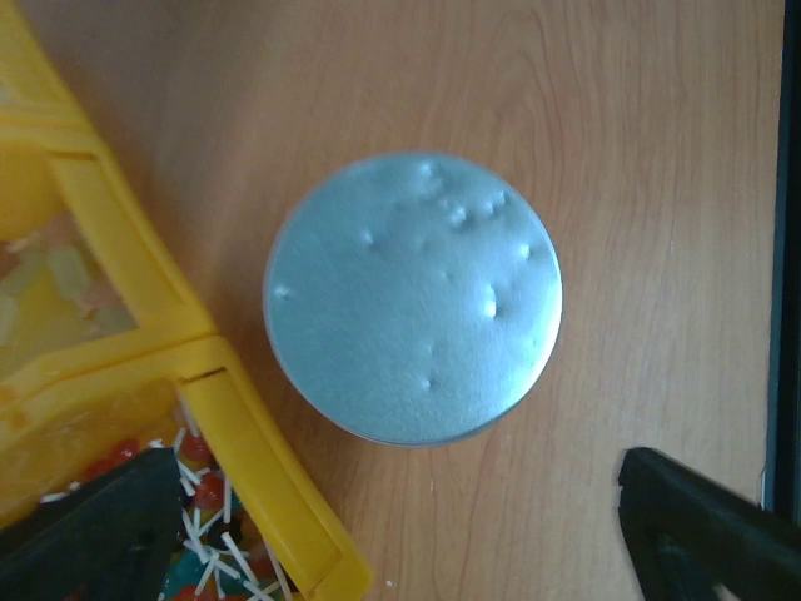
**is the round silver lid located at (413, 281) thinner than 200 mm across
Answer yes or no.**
yes

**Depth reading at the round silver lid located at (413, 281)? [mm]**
The depth is 139 mm.

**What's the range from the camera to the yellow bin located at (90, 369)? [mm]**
Close to 169 mm.

